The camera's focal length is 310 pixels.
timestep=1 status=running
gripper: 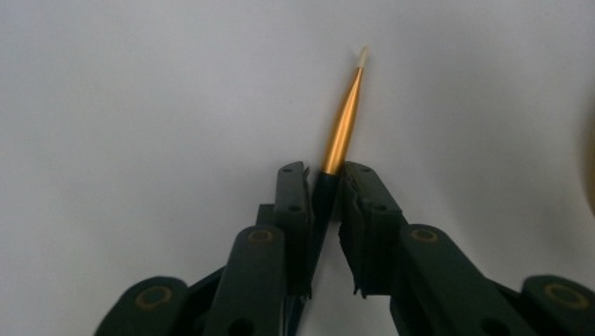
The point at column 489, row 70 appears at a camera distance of 103 mm.
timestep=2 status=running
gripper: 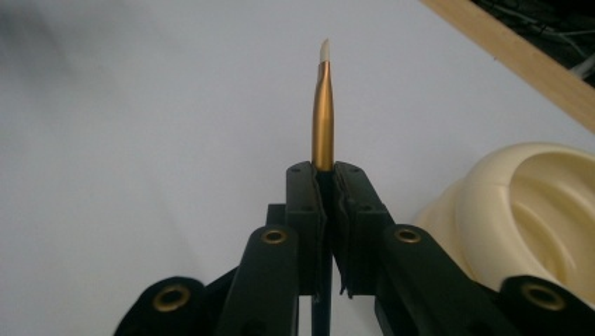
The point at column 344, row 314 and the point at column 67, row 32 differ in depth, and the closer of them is the point at column 344, row 314.
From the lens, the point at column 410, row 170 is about 264 mm away.
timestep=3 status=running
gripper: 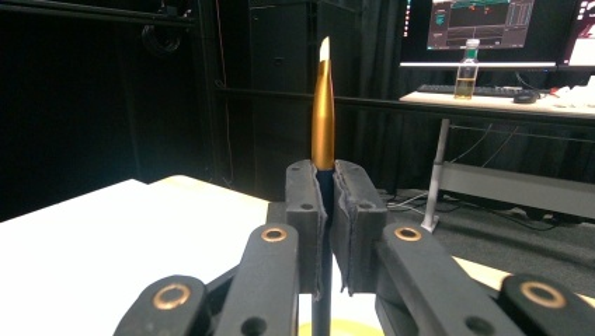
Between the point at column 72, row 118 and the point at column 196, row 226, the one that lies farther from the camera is the point at column 72, row 118.
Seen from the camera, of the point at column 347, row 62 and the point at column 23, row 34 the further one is the point at column 347, row 62.
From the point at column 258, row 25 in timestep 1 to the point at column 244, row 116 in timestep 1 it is 30 mm.
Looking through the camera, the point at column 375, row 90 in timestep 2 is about 307 mm away.
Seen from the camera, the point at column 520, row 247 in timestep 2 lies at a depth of 131 mm.
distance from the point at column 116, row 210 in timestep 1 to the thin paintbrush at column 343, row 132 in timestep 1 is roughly 87 mm
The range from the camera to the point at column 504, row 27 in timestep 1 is 101 mm.
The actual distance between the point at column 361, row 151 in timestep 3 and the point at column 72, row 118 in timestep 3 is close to 1668 mm.
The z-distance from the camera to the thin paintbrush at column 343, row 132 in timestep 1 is 103 mm.
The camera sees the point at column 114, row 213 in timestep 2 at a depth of 223 mm.
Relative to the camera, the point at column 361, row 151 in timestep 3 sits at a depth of 2167 mm.
